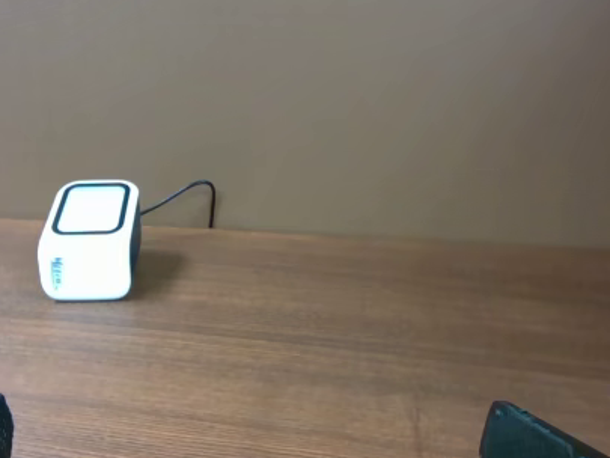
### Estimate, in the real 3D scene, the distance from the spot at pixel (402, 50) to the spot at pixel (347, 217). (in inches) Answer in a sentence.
Going straight from the spot at pixel (402, 50) to the spot at pixel (347, 217) covers 8.0 in.

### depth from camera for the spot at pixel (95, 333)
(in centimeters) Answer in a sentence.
The camera sees the spot at pixel (95, 333) at a depth of 41.4 cm.

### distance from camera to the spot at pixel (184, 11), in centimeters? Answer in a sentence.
In this image, the depth of the spot at pixel (184, 11) is roughly 53.4 cm.

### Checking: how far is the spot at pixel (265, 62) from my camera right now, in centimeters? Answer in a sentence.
The camera is separated from the spot at pixel (265, 62) by 55.5 cm.

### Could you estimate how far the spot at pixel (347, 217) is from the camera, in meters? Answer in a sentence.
The spot at pixel (347, 217) has a depth from the camera of 0.632 m.

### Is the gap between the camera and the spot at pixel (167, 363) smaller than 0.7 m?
Yes.

